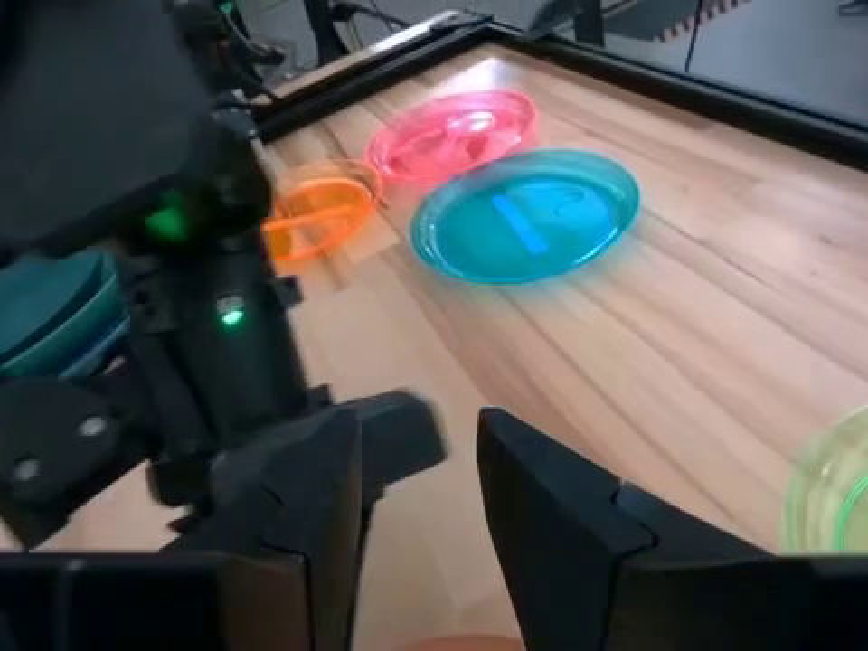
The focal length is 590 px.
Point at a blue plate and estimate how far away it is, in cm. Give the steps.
Location: (527, 216)
Edges: (416, 249), (637, 186)
Span in the image = √((637 - 416)² + (249 - 186)²) = 230 px
Physical span ≈ 15.7 cm
Depth = focal length · physical span / span in the image = 590 · 15.7 / 230 = 40.3 cm
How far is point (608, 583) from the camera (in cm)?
6.4
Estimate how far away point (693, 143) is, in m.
0.434
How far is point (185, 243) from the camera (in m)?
0.166
